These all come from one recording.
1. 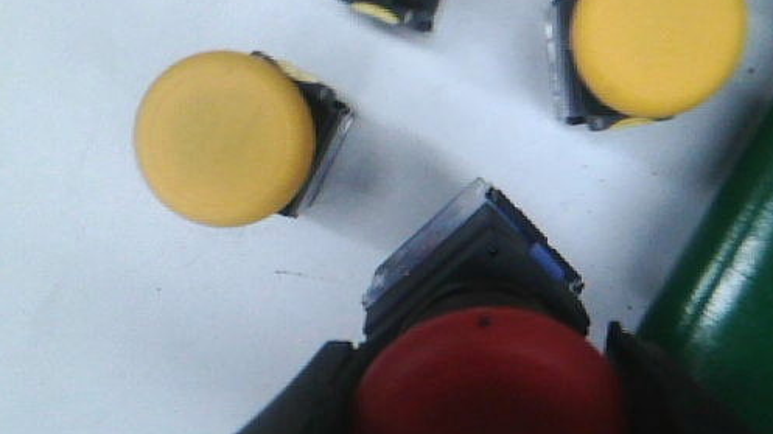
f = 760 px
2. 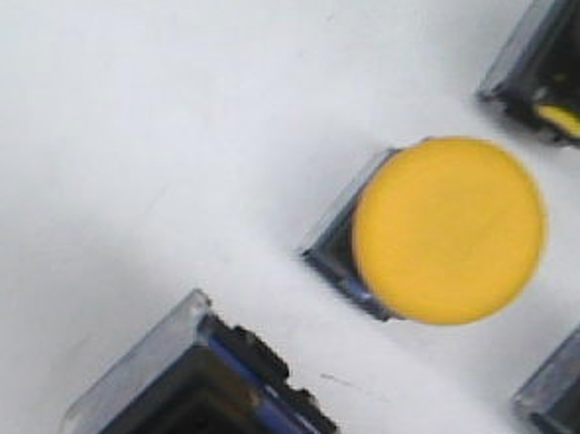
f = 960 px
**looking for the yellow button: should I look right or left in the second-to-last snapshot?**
Left.

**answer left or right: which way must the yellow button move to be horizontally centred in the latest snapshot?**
Left.

